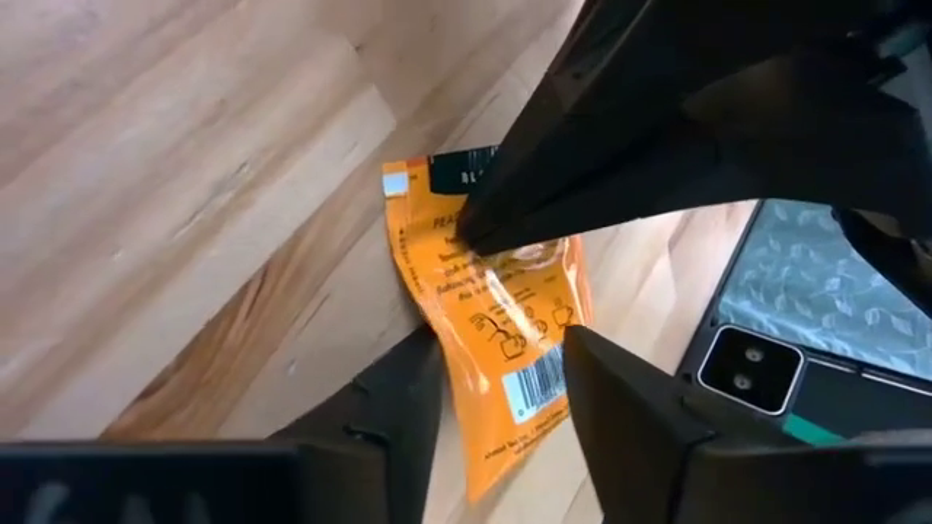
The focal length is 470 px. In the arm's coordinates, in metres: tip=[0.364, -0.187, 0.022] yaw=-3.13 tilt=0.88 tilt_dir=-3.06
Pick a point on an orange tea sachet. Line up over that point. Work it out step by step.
Orange tea sachet: pixel (492, 315)
Going straight down, the gripper lands at: (505, 346)
Offset right in the image ≈ -0.001 m
Offset up in the image ≈ 0.007 m
Image right, in the arm's axes = (cos(yaw), sin(yaw)) = (cos(-3.13), sin(-3.13)) = (-1.000, -0.012)
Image up, in the arm's axes = (-sin(yaw), cos(yaw)) = (0.012, -1.000)
Move = offset right * image right + offset up * image up = -0.001 * (-1.000, -0.012) + 0.007 * (0.012, -1.000) = (0.001, -0.007) m
Target = tip + move = (0.364, -0.187) + (0.001, -0.007) = (0.365, -0.194) m
Distance to move = sqrt(0.001^2 + (-0.007)^2) = 0.007 m
Lined up before the move (within 0.02 m)? 0.007 < 0.02, so yes
